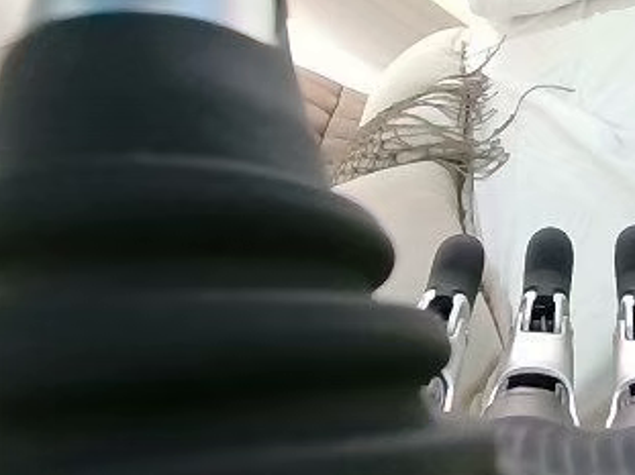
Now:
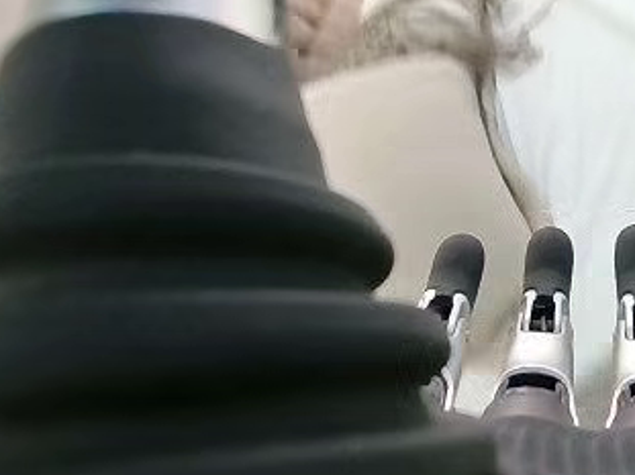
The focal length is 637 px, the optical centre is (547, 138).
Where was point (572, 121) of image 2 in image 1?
[527, 216]
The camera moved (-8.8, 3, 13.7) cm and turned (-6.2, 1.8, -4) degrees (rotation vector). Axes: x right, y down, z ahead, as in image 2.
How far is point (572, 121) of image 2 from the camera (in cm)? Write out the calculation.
Match in image 1: (527, 216)
Lens distortion: small
Corrected for the turn = (527, 216) rotated by (6.2, -1.8, 4) degrees = (504, 145)
Shift in x = 504 - 572 = -68 px
Pixels from centre = 504 - 547 = -43 px
Depth = (focal length × move right - pixels from centre × move ahead) / shift = (637 × (-8.8) - (-43) × 13.7) / (-68) = (-5605.6 - (-589.1)) / (-68) = -5016.5 / (-68) = 73.8 cm
